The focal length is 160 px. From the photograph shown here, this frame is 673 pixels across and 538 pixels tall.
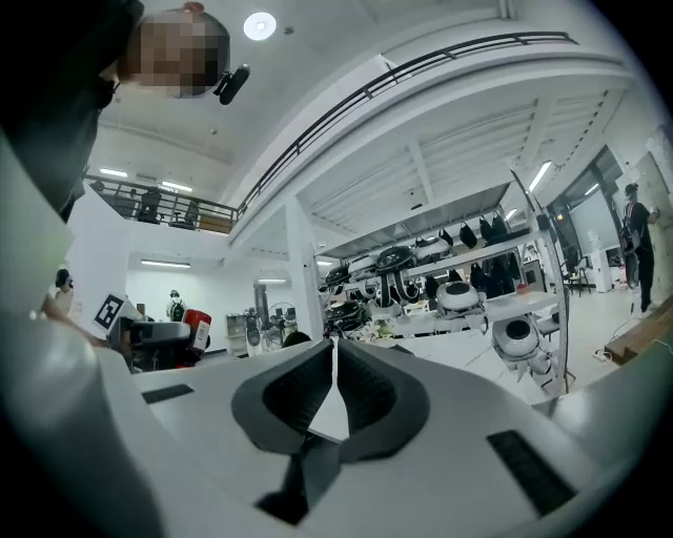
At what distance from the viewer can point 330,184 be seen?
193.3 cm

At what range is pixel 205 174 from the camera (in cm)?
388.4

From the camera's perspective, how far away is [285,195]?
1955mm

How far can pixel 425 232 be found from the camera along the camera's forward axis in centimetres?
152.1

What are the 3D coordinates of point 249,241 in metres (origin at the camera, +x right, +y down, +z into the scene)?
(-1.716, -0.466, 2.882)

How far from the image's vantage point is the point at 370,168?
188.6cm

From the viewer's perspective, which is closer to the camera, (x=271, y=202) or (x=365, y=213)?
(x=271, y=202)

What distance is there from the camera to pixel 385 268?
45.02 inches

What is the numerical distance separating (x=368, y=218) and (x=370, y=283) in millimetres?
2400

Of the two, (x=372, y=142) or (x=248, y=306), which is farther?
(x=248, y=306)

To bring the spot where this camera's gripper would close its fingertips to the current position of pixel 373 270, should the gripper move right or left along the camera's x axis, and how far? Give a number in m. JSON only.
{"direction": "right", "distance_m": 0.319}

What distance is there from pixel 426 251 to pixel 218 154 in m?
5.604

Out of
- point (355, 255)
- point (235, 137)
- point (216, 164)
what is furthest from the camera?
point (216, 164)

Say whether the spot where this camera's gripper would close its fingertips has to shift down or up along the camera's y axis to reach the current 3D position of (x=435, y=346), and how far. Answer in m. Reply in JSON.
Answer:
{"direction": "down", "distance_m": 0.311}

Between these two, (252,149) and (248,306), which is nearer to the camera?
(252,149)

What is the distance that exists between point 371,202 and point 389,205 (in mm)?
427

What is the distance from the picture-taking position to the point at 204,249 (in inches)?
122.98

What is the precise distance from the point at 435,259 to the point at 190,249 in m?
4.563

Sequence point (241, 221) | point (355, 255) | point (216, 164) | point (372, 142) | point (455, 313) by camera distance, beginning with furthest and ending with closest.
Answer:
point (216, 164) > point (241, 221) > point (355, 255) > point (372, 142) > point (455, 313)

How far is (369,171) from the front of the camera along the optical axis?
6.408 feet

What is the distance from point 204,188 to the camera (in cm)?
438.5

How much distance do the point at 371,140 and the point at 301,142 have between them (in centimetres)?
165.2

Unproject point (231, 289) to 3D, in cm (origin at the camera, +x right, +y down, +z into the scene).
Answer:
(-306.2, 72.1, 411.4)

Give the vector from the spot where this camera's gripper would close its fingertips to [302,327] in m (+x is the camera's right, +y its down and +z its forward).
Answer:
(-0.353, 0.597, 1.459)

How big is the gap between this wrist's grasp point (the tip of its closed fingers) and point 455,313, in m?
1.154

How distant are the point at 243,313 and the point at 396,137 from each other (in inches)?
202.23

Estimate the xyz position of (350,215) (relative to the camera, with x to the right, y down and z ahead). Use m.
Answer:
(0.273, -0.982, 3.099)
